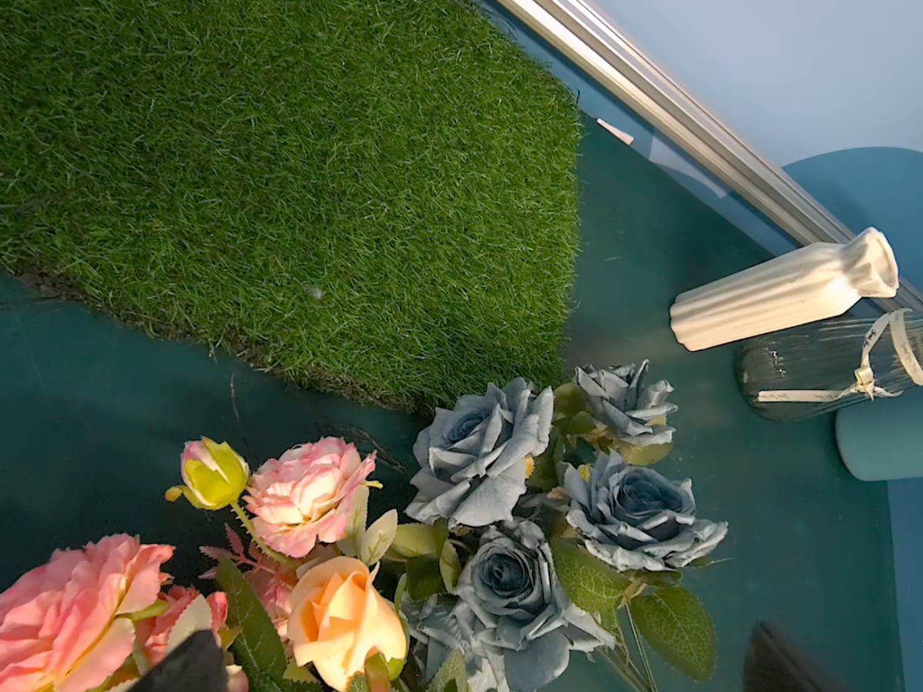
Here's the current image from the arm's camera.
| the white ribbed vase @ (802, 287) width estimate | 6 cm |
